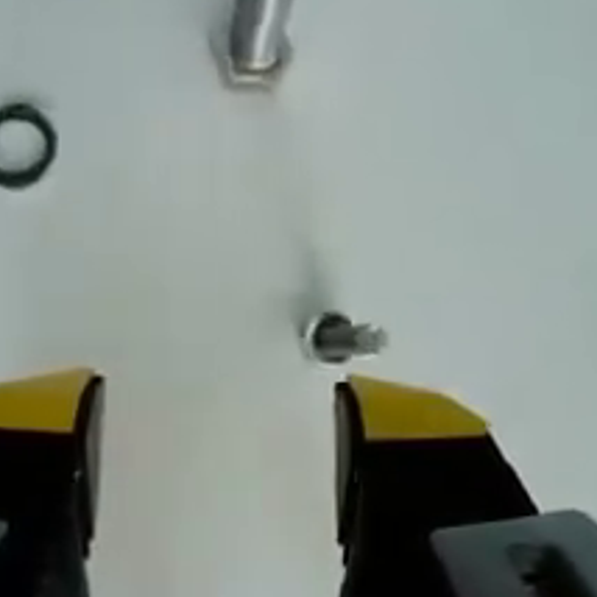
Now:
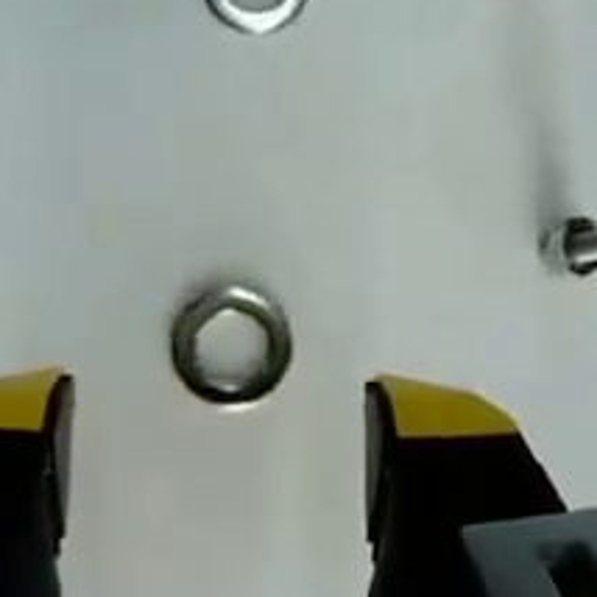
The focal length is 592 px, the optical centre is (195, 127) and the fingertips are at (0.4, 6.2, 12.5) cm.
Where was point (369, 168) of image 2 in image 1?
[127, 295]
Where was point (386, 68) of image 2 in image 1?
[135, 202]
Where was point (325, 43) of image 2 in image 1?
[81, 188]
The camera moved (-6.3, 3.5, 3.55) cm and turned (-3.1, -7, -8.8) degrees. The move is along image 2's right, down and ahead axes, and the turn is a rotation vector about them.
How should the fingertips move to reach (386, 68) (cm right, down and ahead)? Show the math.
In image 1: (135, 202)
Lens distortion: small
Without the rotation = (135, 202) rotated by (3.1, 7, 8.8) degrees = (199, 165)
Shift in x = 199 − 386 = -187 px
Pixels from centre = 199 − 195 = 4 px
Depth = (focal length × move right − pixels from centre × move ahead) / shift = (592 × (-6.3) − 4 × 3.55) / (-187) = (-3729.6 − 14.2) / (-187) = -3743.8 / (-187) = 20.0 cm
Right of the camera ≈ 6.7 cm
Down from the camera ≈ -2.1 cm
Offset = (right, down, depth) − fingertips = (6.7, -2.1, 20.0) − (0.4, 6.2, 12.5) = (6.3, -8.3, 7.5) cm
Between the fingers? no
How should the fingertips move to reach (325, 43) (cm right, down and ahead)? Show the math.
In image 1: (81, 188)
Lens distortion: small
Without the rotation = (81, 188) rotated by (3.1, 7, 8.8) degrees = (149, 143)
Shift in x = 149 − 325 = -176 px
Pixels from centre = 149 − 195 = -46 px
Depth = (focal length × move right − pixels from centre × move ahead) / shift = (592 × (-6.3) − (-46) × 3.55) / (-176) = (-3729.6 − (-163.3)) / (-176) = -3566.3 / (-176) = 20.3 cm
Right of the camera = (x − centre x) × depth / focal length = (325 − 195) × 20.3 / 592 = 4.5 cm
Down from the camera = (y − centre y) × depth / focal length = (43 − 127) × 20.3 / 592 = -2.9 cm
Offset = (right, down, depth) − fingertips = (4.5, -2.9, 20.3) − (0.4, 6.2, 12.5) = (4.1, -9.1, 7.8) cm
Between the fingers? no
